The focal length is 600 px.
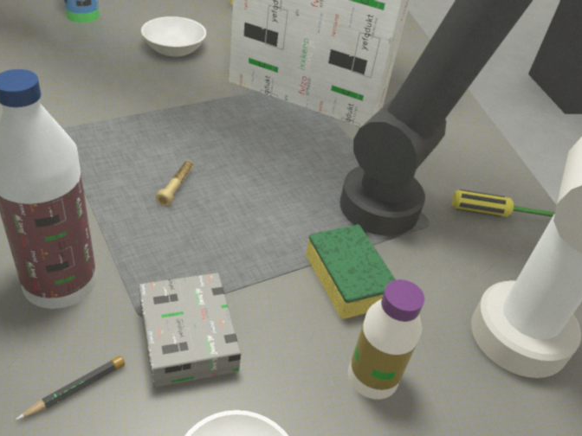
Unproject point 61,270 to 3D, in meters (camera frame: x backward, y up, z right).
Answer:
(-0.506, -0.045, -0.196)

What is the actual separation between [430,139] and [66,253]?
35.5 cm

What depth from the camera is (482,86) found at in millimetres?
2461

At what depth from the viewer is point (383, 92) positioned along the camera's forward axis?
0.799m

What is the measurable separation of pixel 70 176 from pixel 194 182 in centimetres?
23.2

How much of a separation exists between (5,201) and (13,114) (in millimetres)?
73

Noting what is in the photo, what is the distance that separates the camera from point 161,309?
512 millimetres

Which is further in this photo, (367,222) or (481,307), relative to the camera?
(367,222)

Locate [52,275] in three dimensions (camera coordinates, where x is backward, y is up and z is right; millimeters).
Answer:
(-506, -49, -204)

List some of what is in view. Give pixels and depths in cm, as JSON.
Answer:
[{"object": "bottle", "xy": [40, 195], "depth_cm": 44.6}, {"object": "bolt", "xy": [174, 184], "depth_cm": 65.4}, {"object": "screwdriver", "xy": [490, 204], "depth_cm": 68.9}]

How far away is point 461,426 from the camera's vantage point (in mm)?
500

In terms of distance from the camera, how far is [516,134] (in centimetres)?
222.2

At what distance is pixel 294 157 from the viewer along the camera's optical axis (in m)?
0.740

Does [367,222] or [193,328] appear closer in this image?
[193,328]

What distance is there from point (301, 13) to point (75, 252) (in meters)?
0.419

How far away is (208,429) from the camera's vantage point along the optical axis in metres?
0.449

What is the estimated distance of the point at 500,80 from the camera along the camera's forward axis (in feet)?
8.253
